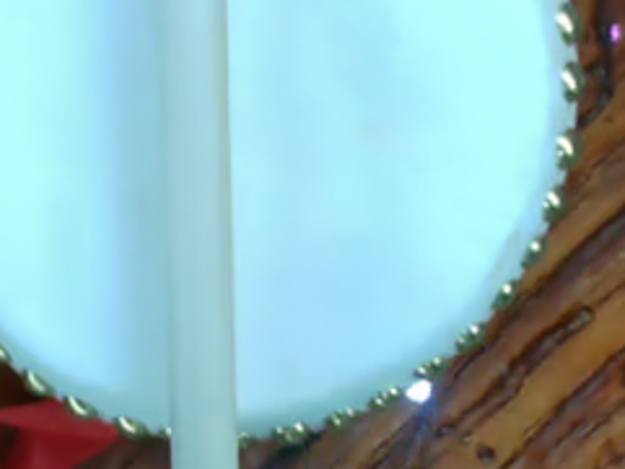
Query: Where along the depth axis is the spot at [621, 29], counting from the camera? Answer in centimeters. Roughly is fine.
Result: approx. 38 cm
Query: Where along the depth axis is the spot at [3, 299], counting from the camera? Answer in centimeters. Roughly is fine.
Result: approx. 27 cm
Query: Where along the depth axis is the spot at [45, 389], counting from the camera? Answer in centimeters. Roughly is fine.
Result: approx. 28 cm
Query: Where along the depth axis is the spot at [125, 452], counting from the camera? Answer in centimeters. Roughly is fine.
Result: approx. 40 cm
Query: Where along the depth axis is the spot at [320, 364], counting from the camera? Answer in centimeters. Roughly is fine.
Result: approx. 28 cm
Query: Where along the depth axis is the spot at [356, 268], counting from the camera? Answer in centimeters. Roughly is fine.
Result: approx. 27 cm
